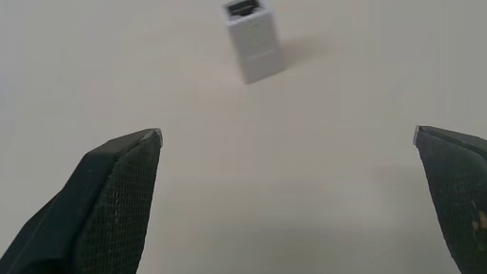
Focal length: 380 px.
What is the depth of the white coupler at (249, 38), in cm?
15.2
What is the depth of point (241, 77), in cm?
17.3
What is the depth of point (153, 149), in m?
0.096
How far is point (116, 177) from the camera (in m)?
0.071
